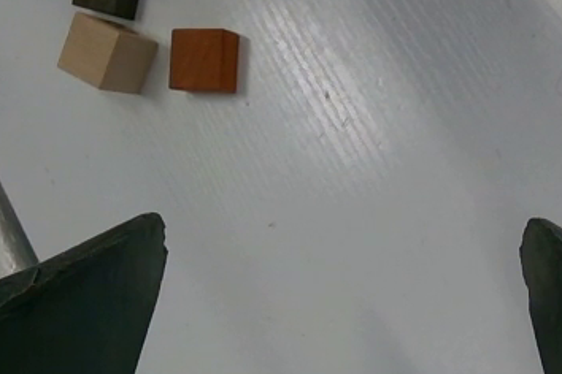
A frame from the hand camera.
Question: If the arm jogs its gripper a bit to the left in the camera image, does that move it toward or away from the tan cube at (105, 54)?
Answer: toward

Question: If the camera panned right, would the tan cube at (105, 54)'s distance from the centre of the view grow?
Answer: yes

